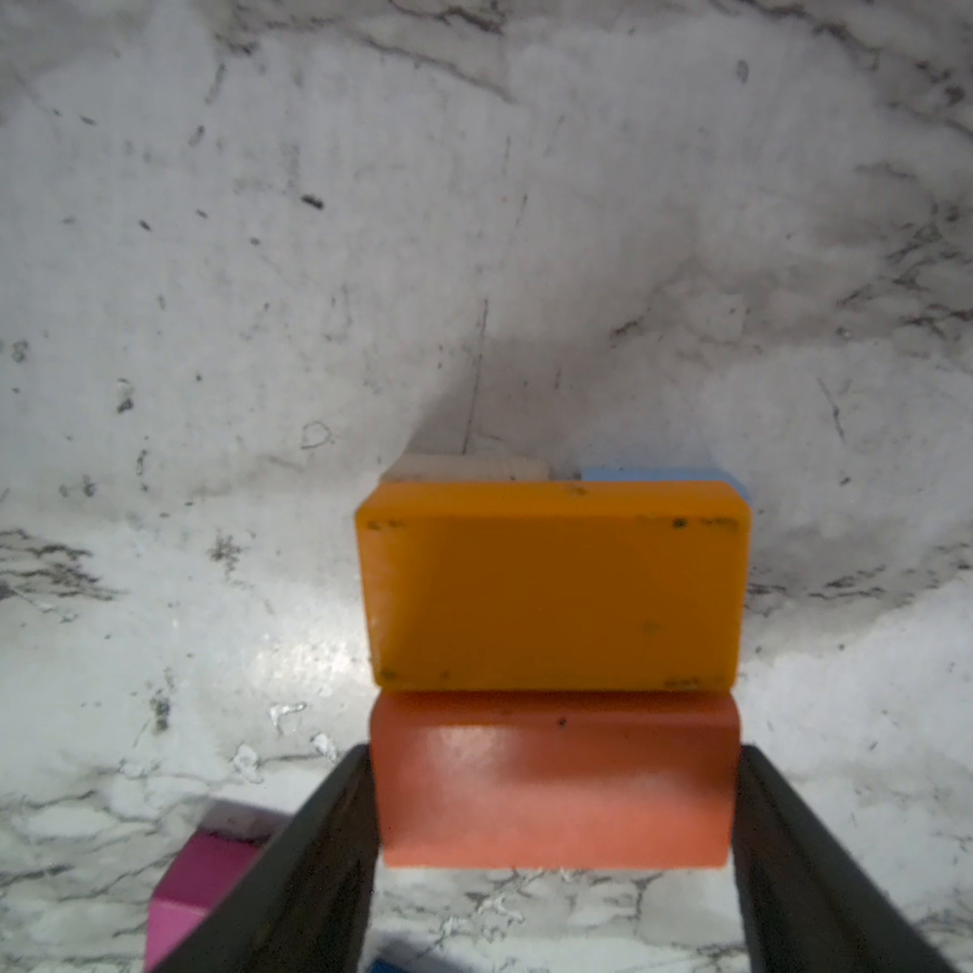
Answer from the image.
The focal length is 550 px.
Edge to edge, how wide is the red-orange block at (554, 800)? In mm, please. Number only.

30

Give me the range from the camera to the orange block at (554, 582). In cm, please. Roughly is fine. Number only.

8

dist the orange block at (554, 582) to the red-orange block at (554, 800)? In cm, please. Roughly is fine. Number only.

4

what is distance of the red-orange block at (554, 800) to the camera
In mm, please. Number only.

89

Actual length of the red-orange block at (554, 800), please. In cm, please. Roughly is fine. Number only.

6

